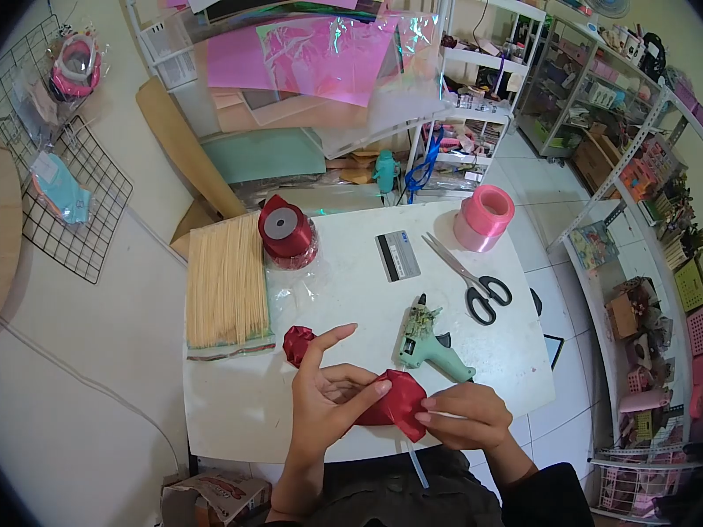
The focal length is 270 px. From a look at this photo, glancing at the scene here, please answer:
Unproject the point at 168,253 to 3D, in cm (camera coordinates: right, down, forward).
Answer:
(-71.2, -3.3, 87.9)

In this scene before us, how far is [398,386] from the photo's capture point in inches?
8.43

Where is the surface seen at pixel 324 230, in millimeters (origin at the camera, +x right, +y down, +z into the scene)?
(-44, -56, 450)

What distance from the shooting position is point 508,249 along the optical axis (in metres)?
0.422

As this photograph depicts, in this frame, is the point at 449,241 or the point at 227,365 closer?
the point at 227,365

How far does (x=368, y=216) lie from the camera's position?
0.460 m

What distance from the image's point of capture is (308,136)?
0.953 metres

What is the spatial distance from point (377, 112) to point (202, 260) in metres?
0.766

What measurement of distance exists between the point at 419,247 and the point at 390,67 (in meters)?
0.610

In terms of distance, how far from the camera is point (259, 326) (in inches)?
14.62

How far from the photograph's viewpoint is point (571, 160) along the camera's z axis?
4.436 feet

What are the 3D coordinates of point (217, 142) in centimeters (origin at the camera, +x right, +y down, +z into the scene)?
(-57.0, -50.6, 95.7)

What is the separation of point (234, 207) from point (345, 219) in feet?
2.675

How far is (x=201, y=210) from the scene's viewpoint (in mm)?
1066

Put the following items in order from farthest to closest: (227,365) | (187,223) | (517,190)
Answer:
(517,190) → (187,223) → (227,365)

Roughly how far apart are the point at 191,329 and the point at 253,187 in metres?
1.100

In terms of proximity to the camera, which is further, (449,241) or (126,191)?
(126,191)

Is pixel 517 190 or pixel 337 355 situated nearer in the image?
pixel 337 355

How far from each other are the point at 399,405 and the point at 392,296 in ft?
0.684

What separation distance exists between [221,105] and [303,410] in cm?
97.4

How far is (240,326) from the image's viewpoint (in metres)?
0.367

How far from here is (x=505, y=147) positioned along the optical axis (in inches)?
57.97

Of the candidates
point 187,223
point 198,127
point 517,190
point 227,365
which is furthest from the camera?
point 517,190
